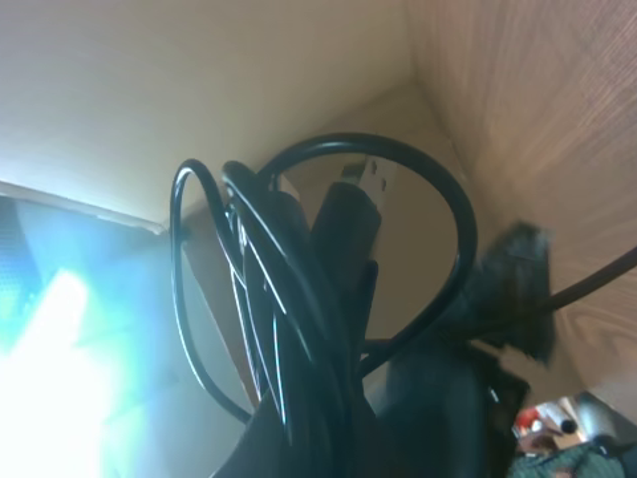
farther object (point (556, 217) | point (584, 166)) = point (556, 217)
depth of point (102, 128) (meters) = 0.714
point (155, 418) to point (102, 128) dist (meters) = 1.678
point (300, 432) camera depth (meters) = 0.066
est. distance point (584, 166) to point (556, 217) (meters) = 0.161
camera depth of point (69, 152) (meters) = 0.732
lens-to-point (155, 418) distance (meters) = 1.987
